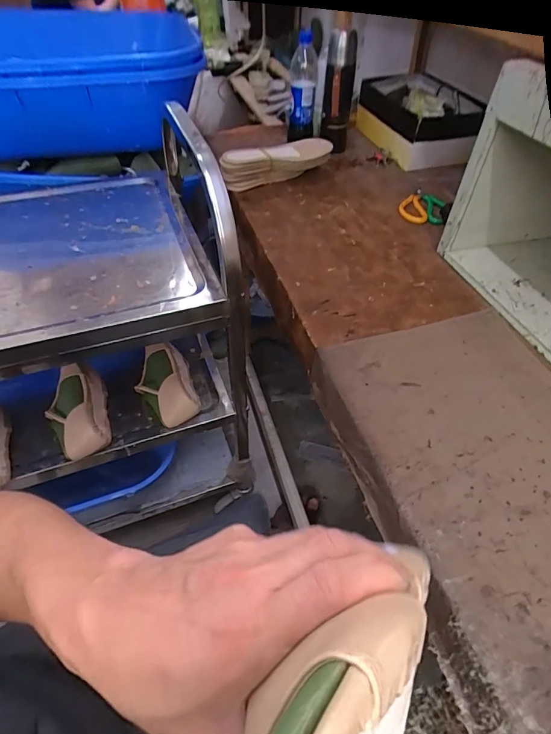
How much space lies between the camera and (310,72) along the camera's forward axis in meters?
0.88

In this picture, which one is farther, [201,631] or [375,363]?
[375,363]

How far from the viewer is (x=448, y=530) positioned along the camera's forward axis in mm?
401

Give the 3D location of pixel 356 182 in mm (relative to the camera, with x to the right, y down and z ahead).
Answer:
(180, -410, 908)

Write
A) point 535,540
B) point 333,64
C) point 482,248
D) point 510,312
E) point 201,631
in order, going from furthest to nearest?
point 333,64 > point 482,248 > point 510,312 > point 535,540 > point 201,631

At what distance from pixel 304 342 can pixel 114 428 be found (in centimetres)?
42.0

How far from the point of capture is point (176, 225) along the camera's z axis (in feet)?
2.35

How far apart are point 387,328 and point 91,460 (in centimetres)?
56.4

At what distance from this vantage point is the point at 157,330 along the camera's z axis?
57.1 centimetres

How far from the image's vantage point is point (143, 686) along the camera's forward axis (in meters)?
0.16

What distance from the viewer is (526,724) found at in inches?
12.05

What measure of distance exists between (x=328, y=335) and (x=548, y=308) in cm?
33.7

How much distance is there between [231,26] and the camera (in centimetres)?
147.3

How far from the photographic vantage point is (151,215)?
738mm

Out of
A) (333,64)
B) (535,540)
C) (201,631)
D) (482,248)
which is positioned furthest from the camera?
(333,64)

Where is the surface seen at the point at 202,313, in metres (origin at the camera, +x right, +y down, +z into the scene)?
(-0.104, -0.077, 0.579)

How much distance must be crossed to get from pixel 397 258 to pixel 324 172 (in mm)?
345

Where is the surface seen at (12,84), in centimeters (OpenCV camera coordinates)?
(-47.8, -51.4, 74.2)

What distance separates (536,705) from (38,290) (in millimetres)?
728

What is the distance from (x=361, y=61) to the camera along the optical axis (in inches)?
50.87

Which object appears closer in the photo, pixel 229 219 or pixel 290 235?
pixel 229 219

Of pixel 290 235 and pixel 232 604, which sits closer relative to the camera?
pixel 232 604

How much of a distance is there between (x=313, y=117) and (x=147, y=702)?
1083 mm
